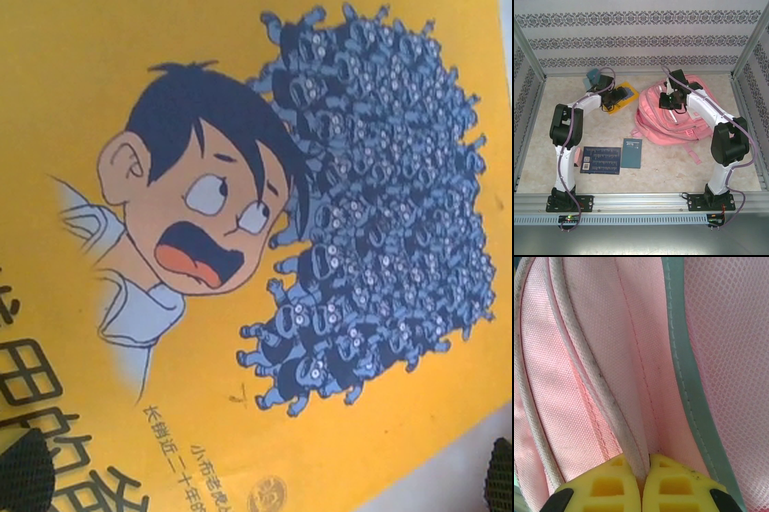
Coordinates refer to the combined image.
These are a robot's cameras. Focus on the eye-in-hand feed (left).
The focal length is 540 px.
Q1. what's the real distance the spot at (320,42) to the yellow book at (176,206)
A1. Roughly 54 millimetres.

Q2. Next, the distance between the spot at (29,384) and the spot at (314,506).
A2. Roughly 80 millimetres in a straight line.

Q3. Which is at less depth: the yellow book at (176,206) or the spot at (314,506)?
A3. Closer: the yellow book at (176,206)

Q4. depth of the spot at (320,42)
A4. It's about 127 millimetres away.

